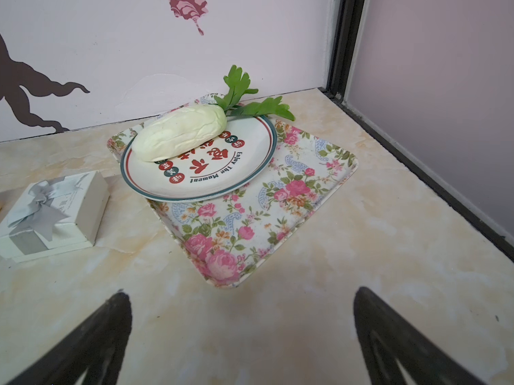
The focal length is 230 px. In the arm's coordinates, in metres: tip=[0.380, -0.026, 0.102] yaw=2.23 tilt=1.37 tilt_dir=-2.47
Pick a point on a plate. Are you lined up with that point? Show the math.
Plate: at (238, 167)
Where the gripper would land, going straight down: (255, 373)
Error right in the picture ≈ -0.013 m
Error up in the picture ≈ 0.189 m
Picture right, in the arm's axes = (cos(yaw), sin(yaw)) = (cos(2.23), sin(2.23)) = (-0.612, 0.790)
Picture up, in the arm's axes = (-sin(yaw), cos(yaw)) = (-0.790, -0.612)
Move = error right * picture right + error up * picture up = -0.013 * (-0.612, 0.790) + 0.189 * (-0.790, -0.612) = (-0.141, -0.126) m
Goal = tip + move = (0.380, -0.026) + (-0.141, -0.126) = (0.239, -0.152) m
Length of the move = sqrt((-0.141)^2 + (-0.126)^2) = 0.189 m
Lined up (within 0.02 m)? 0.189 >= 0.02, so no
